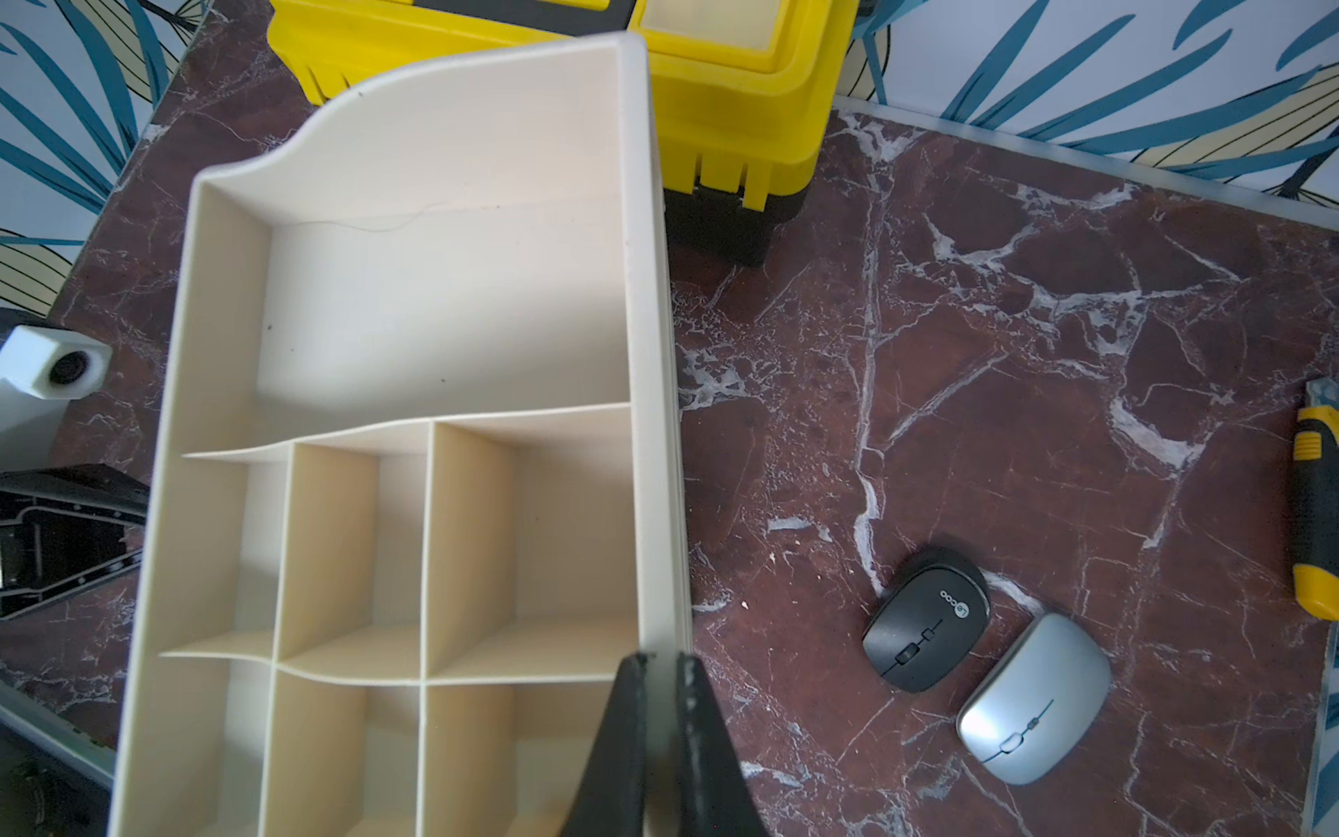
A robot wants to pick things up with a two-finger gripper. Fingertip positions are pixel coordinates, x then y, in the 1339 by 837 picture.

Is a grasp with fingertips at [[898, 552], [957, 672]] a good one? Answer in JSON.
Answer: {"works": true}

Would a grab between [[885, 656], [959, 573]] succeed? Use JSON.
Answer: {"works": false, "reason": "too_narrow"}

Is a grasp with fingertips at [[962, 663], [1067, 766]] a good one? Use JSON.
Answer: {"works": true}

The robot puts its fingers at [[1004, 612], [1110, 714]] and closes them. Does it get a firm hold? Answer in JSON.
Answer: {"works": true}

